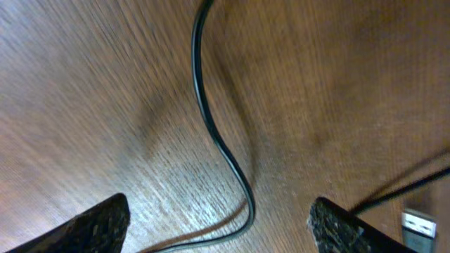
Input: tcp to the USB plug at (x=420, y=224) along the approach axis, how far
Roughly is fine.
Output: ~0.02 m
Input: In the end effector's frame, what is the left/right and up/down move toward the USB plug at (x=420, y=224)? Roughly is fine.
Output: Right: 0.11 m and down: 0.04 m
